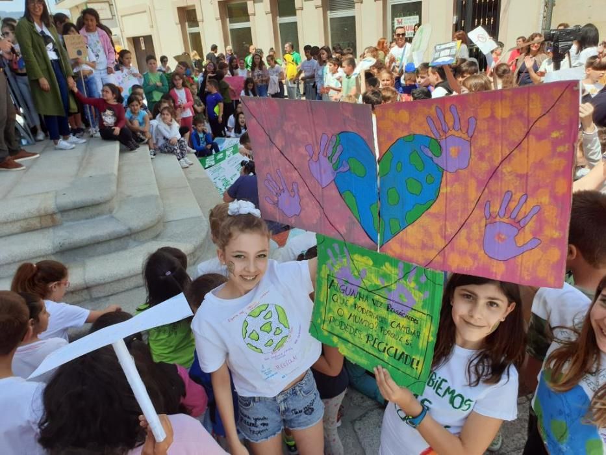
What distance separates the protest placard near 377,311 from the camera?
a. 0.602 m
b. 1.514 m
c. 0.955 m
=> b
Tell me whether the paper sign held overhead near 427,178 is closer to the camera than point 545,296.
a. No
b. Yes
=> b
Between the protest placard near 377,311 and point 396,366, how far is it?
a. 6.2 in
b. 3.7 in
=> a
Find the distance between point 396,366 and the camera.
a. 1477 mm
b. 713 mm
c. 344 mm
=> a
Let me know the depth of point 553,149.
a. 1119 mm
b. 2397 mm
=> a
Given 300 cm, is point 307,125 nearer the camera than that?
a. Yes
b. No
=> a
